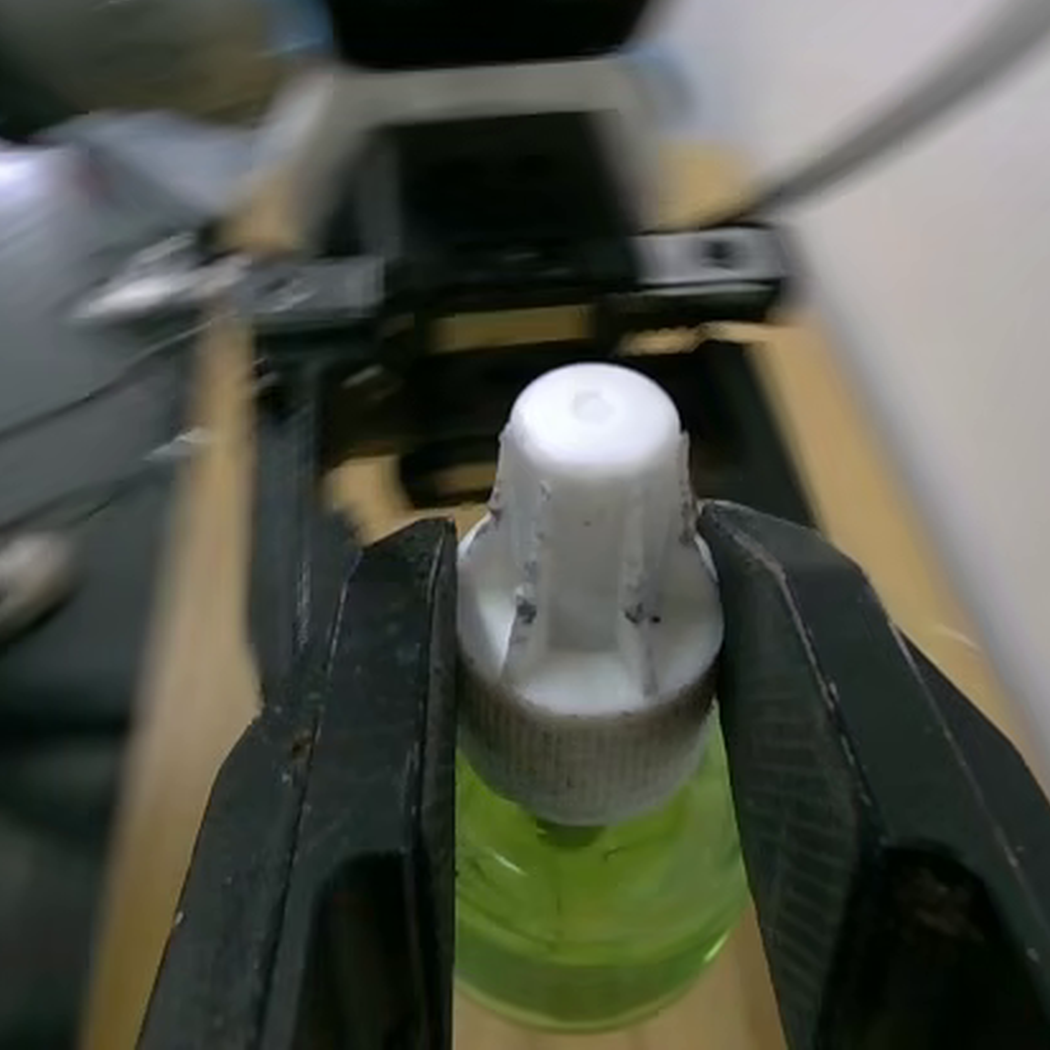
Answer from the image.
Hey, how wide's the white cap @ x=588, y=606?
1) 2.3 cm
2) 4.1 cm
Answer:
1)
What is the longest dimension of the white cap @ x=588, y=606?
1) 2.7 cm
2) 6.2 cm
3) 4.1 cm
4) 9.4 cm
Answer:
3)
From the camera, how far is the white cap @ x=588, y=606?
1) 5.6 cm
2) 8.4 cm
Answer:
2)
